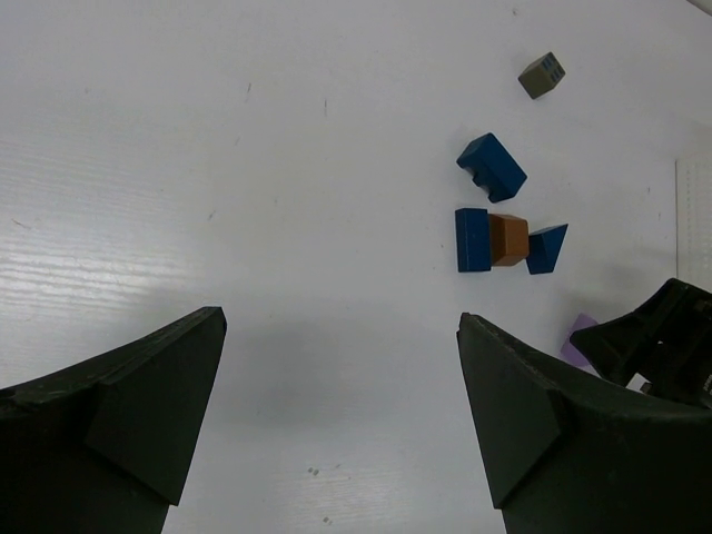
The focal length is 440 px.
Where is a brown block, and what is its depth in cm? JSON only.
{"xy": [510, 239], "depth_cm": 41.2}
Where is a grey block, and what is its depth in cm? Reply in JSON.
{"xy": [542, 75], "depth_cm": 44.2}
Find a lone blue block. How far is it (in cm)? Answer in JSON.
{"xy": [492, 167], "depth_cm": 40.1}
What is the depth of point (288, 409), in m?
0.336
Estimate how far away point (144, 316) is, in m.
0.298
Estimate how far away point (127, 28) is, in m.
0.305
